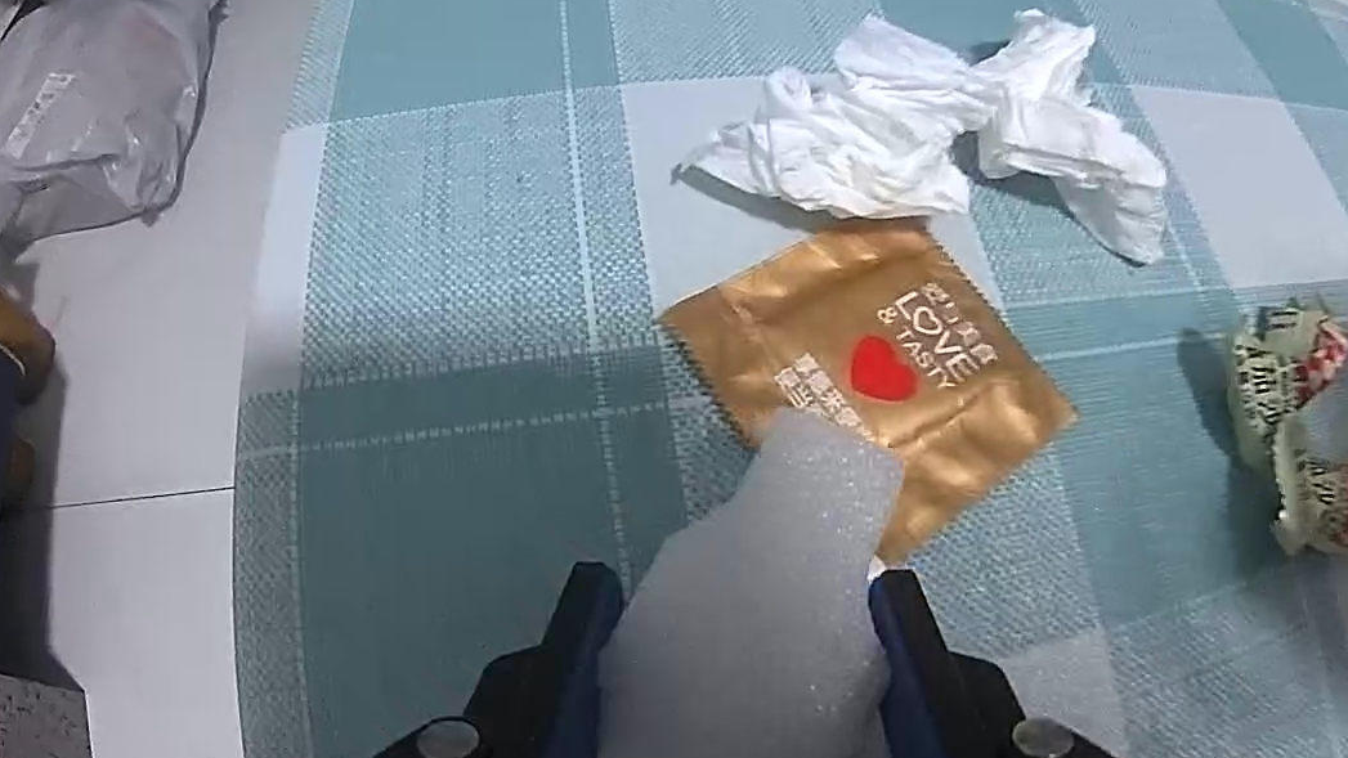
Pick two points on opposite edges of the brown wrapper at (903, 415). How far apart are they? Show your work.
Actual size ≈ 5.9 cm
Endpoints: (775, 256), (972, 502)
Apparent size = √((972 − 775)² + (502 − 256)²) = 315 px
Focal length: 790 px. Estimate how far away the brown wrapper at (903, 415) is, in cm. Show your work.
Depth = focal length × actual size ÷ apparent size = 790 × 5.9 ÷ 315 = 14.8 cm
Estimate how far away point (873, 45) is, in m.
0.146
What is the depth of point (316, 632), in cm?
11.5
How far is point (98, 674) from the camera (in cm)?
43.7
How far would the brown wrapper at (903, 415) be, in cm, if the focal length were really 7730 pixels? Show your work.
Depth = focal length × actual size ÷ apparent size = 7730 × 5.9 ÷ 315 = 144.8 cm
